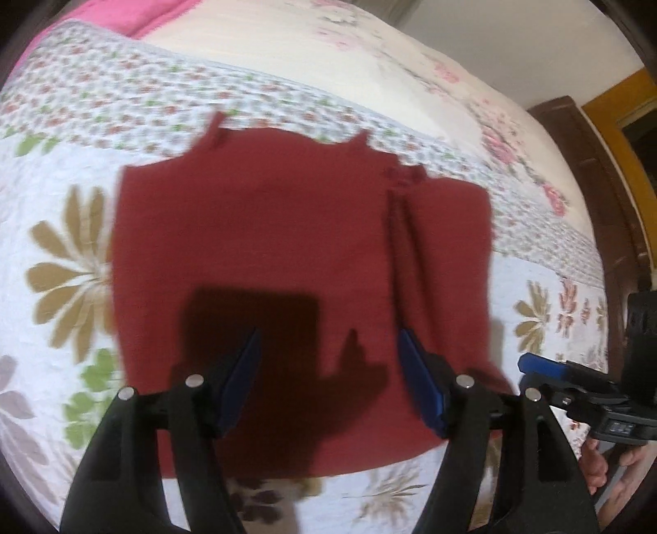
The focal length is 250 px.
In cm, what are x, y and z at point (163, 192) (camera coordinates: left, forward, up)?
(12.0, 14.7, 5.6)

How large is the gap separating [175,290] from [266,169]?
0.114 meters

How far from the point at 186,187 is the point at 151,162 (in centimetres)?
5.0

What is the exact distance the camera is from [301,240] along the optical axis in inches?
7.58

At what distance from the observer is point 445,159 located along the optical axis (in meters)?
0.316

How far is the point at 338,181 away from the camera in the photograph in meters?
0.218

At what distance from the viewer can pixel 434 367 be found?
8.4cm

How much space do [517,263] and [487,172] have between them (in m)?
0.162

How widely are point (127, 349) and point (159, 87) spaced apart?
0.256 meters

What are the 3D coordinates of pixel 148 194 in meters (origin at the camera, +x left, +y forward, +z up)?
(0.131, 0.142, 0.055)

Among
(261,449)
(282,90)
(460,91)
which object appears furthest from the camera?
(460,91)

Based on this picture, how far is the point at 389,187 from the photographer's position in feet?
0.824

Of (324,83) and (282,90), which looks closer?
(282,90)

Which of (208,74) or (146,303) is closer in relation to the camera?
(146,303)

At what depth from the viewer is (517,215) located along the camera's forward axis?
34.5 cm

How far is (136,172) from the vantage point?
0.140 meters

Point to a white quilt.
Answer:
(74, 255)

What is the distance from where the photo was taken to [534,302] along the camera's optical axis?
318mm
